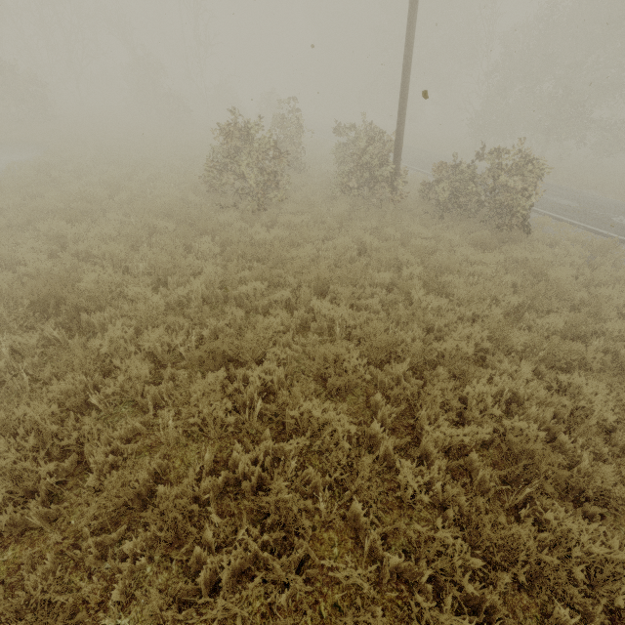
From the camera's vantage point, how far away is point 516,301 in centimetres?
675

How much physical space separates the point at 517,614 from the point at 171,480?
369cm

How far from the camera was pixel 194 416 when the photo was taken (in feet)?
13.3

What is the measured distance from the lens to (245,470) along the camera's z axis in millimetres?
3531

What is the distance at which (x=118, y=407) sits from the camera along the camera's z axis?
14.1 feet

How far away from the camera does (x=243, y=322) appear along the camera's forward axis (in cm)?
592

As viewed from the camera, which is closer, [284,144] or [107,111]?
[284,144]

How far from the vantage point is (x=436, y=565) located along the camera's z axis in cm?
300

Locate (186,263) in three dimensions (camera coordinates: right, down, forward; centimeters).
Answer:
(-269, -105, 664)

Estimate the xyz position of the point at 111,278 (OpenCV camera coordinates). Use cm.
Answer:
(-364, -61, 568)

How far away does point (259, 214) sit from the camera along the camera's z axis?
9.99 m

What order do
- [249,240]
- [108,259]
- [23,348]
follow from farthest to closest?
[249,240], [108,259], [23,348]

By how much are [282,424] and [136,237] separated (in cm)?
652

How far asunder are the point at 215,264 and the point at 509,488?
6932 millimetres

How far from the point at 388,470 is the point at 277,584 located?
5.60 ft

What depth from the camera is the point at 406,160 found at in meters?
21.1

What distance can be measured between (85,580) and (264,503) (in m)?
1.68

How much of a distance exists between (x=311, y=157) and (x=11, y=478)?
1862cm

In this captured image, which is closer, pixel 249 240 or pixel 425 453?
pixel 425 453

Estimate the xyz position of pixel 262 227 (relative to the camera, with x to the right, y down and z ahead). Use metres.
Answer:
(-1.53, -2.59, 9.48)

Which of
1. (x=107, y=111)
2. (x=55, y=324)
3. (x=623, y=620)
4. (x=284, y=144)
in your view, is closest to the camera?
(x=623, y=620)

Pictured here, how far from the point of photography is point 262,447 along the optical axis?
372cm

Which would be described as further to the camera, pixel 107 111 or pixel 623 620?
pixel 107 111
